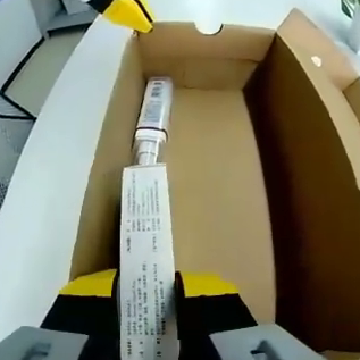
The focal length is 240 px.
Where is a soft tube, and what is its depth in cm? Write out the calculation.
Location: (154, 108)
Edges: (139, 118), (168, 124)
Size in pixels = sqrt((168 - 139)**2 + (124 - 118)**2) = 30 px
Actual size ~ 2.7 cm
Depth = focal length * actual size / size in pixels = 240 * 2.7 / 30 = 21.6 cm
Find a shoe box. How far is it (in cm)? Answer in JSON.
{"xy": [318, 183], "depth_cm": 14.0}
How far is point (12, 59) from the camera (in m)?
1.635
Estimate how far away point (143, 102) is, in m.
0.233
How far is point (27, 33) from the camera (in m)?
1.732
